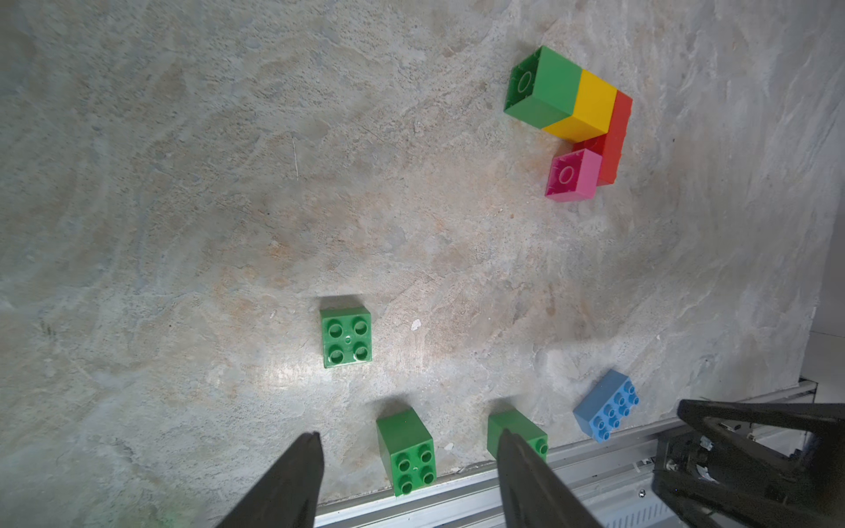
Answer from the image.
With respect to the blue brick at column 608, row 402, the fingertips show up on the left side of the frame.
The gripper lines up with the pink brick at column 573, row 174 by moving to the right.
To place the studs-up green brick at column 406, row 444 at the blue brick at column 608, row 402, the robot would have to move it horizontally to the right in the image.
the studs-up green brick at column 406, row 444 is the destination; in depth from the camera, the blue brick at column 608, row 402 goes closer
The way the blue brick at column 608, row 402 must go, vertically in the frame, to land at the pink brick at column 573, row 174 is up.
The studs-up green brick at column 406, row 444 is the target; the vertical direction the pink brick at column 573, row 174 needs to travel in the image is down.
